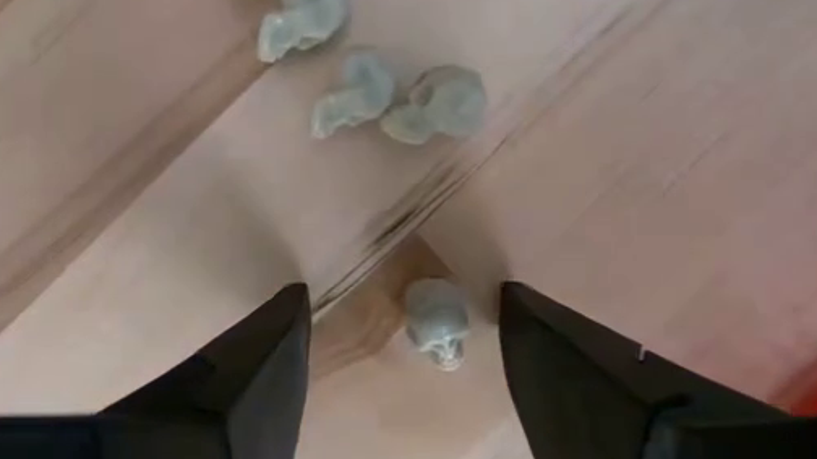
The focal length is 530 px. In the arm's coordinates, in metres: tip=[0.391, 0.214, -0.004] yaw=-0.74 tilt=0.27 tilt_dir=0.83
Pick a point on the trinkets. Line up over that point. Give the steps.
Trinkets: pixel (436, 321)
Going straight down, the gripper lands at: (412, 304)
Error right in the picture ≈ 0.004 m
Error up in the picture ≈ -0.002 m
Picture right, in the arm's axes = (cos(yaw), sin(yaw)) = (cos(-0.74), sin(-0.74)) = (0.738, -0.674)
Picture up, in the arm's axes = (-sin(yaw), cos(yaw)) = (0.674, 0.738)
Move = error right × picture right + error up × picture up = 0.004 × (0.738, -0.674) + (-0.002) × (0.674, 0.738) = (0.002, -0.004) m
New position = tip + move = (0.391, 0.214) + (0.002, -0.004) = (0.393, 0.210) m
Length of the move = √(0.002² + (-0.004)²) = 0.004 m
Already lined up (within 0.02 m)? 0.004 < 0.02, so yes
